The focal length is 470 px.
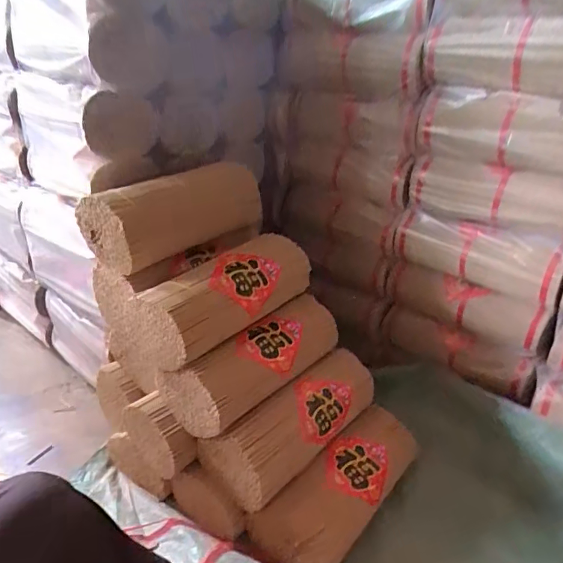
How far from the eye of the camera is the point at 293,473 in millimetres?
762

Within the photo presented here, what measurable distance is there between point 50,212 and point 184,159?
0.310 m

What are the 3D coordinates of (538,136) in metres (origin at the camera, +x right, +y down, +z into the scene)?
(0.428, -0.241, 0.789)

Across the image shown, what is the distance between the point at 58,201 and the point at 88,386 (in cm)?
45.1

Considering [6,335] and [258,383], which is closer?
[258,383]

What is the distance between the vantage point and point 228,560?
2.381 feet

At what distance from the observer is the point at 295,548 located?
28.18 inches

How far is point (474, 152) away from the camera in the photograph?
0.852 m

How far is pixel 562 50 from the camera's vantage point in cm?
73.3

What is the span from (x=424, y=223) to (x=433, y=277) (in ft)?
0.392

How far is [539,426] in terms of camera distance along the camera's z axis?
808mm

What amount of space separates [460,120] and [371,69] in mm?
371

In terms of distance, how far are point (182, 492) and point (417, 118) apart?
2.677 ft

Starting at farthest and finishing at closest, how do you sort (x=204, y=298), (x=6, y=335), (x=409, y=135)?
1. (x=6, y=335)
2. (x=409, y=135)
3. (x=204, y=298)

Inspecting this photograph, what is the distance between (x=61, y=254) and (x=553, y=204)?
90.9 centimetres

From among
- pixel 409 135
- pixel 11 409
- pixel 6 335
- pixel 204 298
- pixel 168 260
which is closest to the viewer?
pixel 204 298

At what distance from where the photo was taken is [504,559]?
737 mm

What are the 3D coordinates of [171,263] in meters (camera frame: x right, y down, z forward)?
(-0.192, -0.031, 0.828)

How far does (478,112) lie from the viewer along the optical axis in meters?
0.827

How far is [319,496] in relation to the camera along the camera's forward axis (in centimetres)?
73.2

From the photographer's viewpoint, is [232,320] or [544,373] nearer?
[232,320]

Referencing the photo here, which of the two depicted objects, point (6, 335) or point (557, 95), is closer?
point (557, 95)

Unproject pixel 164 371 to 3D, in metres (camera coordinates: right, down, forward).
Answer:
(-0.184, 0.142, 0.745)
